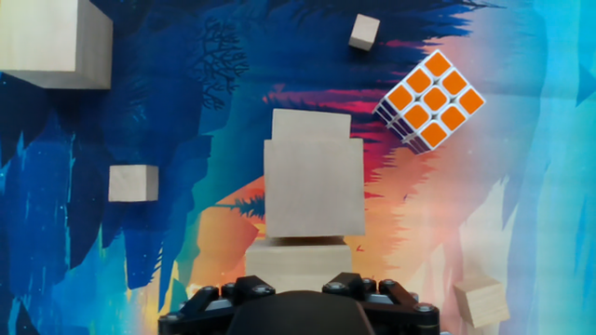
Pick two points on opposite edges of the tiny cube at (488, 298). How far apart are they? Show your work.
True size ≈ 3.7 cm
Edge pixels: (459, 306), (505, 295)
Apparent size = √((505 - 459)² + (306 - 295)²) = 47 px
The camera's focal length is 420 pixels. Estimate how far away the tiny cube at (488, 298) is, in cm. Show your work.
Depth = focal length × true size / apparent size = 420 × 3.7 / 47 = 33.1 cm
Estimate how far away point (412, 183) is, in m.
0.370
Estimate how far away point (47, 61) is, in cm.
31.2
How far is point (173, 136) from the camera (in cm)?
37.0
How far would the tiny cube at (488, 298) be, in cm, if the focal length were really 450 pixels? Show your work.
Depth = focal length × true size / apparent size = 450 × 3.7 / 47 = 35.4 cm
